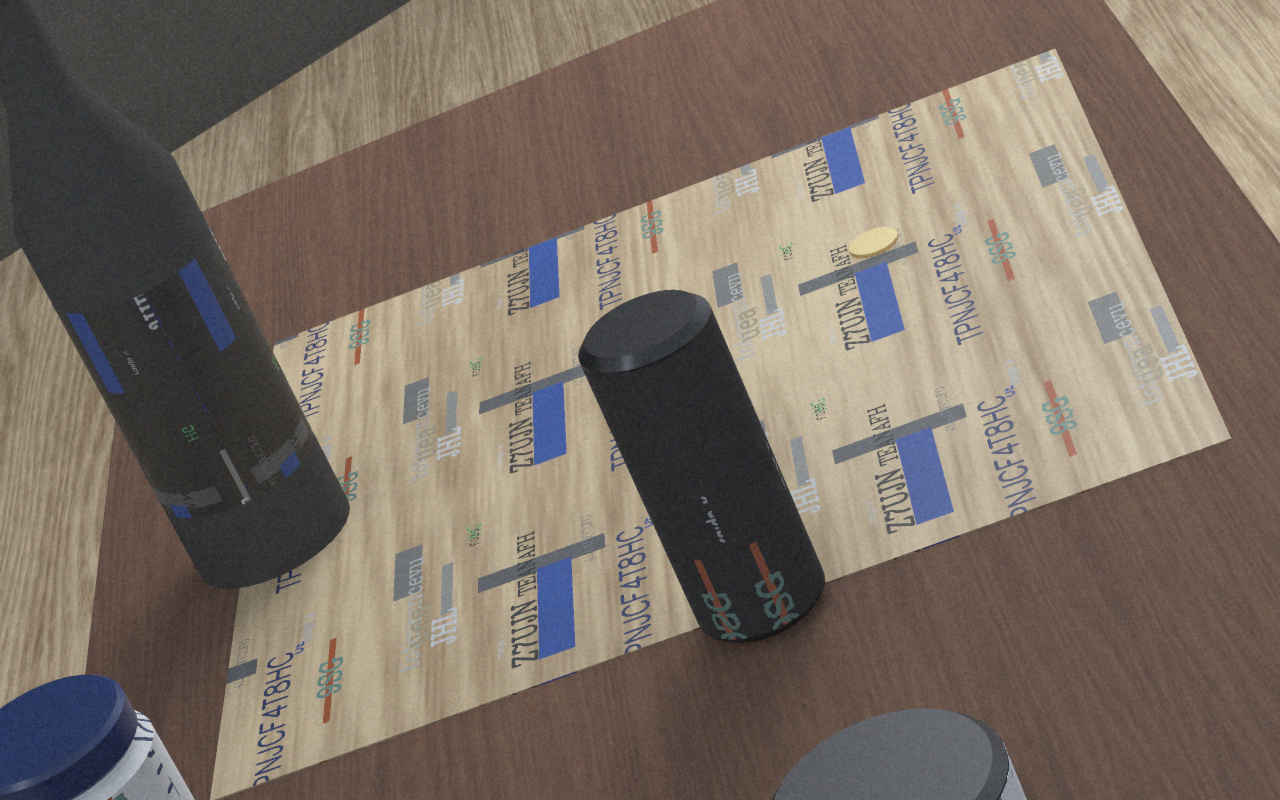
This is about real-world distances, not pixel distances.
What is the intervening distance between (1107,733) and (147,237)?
1.582 ft

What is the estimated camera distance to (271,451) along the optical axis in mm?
1344

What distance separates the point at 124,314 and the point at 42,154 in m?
0.076

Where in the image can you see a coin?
(873, 242)

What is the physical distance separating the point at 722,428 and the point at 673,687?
0.109 m

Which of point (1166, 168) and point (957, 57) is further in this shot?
point (957, 57)

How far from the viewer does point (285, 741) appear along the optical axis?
1.239 meters

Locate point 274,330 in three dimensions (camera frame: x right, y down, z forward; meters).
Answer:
(-0.193, -0.037, 1.601)

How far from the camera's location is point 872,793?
3.282 feet

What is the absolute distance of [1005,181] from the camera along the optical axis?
1423mm

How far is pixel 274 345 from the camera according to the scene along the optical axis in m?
1.582

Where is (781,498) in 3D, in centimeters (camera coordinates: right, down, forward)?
(5.4, 3.7, 115.3)

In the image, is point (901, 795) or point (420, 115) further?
point (420, 115)

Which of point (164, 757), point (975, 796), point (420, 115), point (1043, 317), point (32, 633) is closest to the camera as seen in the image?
point (975, 796)

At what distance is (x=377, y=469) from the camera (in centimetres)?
141.6

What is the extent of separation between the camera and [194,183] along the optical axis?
143.64 inches

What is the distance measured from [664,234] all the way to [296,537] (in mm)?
270

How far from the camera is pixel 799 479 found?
1.261 meters
